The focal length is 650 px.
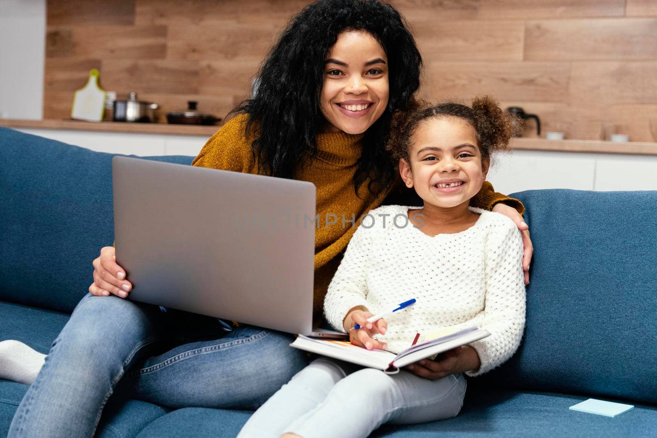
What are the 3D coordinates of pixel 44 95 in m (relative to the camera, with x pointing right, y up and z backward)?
(-1.67, 0.73, -3.80)

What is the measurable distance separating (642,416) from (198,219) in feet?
3.00

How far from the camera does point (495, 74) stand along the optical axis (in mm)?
2967

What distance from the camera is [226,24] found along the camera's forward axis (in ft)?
11.1

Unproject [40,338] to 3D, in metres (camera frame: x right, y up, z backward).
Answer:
(-0.68, -0.28, -1.53)

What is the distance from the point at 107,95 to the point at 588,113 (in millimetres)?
2504

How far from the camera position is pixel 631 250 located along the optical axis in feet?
4.42

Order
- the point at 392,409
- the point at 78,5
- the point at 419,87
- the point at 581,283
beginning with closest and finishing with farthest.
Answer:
the point at 392,409, the point at 581,283, the point at 419,87, the point at 78,5

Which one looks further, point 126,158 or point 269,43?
point 269,43

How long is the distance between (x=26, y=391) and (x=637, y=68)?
2.62 metres

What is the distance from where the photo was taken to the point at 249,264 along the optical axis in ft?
3.77

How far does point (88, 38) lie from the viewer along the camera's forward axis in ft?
12.1

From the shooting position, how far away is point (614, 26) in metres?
2.78

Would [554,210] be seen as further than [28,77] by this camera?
No

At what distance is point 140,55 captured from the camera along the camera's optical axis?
11.7ft

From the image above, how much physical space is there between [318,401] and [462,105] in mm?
719

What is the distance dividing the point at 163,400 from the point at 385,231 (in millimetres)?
578

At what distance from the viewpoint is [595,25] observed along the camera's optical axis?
9.20 feet

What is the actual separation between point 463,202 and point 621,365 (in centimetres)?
45

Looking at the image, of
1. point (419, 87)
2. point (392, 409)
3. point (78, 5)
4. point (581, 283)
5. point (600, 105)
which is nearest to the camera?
point (392, 409)

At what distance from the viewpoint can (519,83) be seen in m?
2.94

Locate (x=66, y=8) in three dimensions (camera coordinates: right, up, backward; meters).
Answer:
(-1.50, 1.20, -3.71)

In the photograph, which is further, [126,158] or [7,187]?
[7,187]
